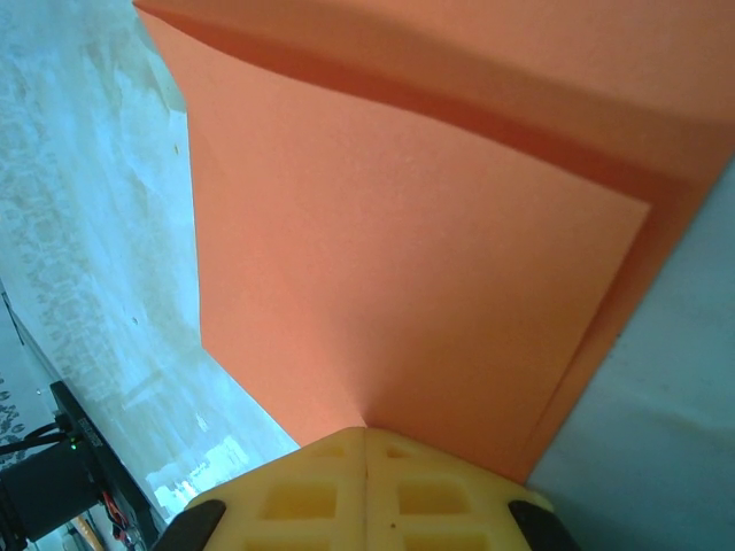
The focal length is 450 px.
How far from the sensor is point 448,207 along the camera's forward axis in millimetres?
60

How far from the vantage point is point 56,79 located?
15.0cm

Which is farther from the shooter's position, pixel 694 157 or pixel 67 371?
pixel 67 371

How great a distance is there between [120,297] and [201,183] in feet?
0.356

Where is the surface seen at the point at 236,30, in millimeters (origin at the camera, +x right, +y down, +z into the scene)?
(-23, -44, 78)

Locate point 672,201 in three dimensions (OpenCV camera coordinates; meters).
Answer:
(0.029, -0.008, 0.043)

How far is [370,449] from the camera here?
7.9 centimetres

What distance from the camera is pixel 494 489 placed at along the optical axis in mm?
66

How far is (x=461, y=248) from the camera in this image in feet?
0.201

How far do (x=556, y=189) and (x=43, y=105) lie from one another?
0.644 ft

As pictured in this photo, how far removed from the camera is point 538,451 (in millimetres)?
64

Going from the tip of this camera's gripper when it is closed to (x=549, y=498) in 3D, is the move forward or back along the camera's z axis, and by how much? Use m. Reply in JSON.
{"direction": "back", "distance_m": 0.028}

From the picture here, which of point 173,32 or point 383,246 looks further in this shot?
point 173,32

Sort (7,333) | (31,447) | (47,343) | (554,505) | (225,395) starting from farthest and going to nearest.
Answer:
(7,333)
(47,343)
(31,447)
(225,395)
(554,505)

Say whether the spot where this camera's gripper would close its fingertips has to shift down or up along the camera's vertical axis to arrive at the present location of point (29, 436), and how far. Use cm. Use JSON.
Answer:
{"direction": "down", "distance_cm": 8.7}

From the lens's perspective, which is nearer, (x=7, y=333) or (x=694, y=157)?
(x=694, y=157)

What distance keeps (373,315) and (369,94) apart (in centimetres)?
3.5

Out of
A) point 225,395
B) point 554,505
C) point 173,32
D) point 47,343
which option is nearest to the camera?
point 554,505

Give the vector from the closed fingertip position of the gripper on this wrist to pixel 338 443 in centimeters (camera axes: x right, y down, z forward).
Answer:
(-0.6, -0.6, -1.2)

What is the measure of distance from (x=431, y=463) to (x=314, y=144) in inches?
2.20

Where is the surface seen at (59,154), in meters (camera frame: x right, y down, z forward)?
(-0.123, -0.050, 0.178)

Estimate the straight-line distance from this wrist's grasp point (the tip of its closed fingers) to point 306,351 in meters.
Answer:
0.025

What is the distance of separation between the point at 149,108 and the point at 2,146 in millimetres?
207

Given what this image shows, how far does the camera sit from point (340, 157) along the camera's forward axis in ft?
0.233

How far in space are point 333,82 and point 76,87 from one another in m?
0.118

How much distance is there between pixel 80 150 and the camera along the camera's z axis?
15.8 cm

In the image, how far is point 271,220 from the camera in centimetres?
9.0
